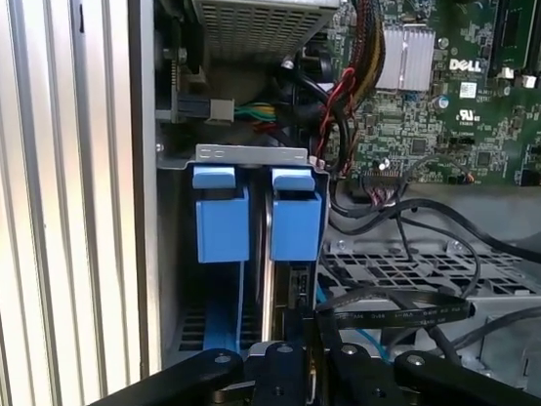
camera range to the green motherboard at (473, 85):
11.7 in
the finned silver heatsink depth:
11.0 in
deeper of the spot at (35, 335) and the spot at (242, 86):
the spot at (35, 335)
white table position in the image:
can't see any white table
